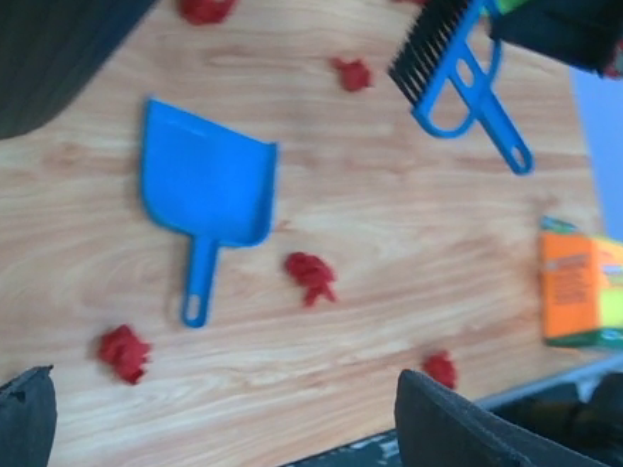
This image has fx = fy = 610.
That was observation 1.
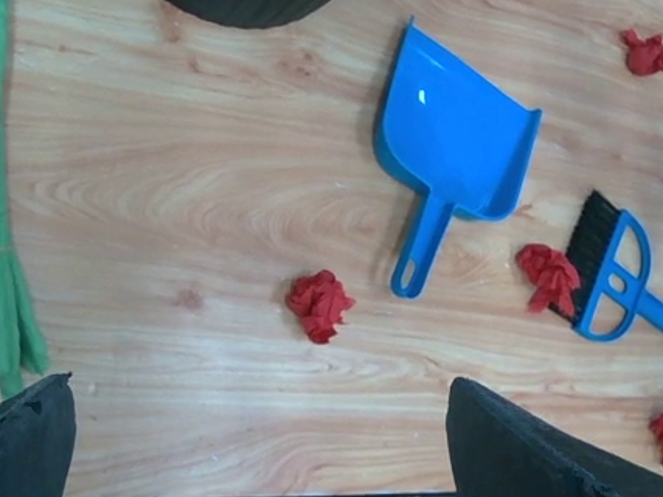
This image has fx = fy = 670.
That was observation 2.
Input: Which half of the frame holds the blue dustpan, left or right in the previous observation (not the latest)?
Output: Left
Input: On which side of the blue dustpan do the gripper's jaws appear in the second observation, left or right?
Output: Left
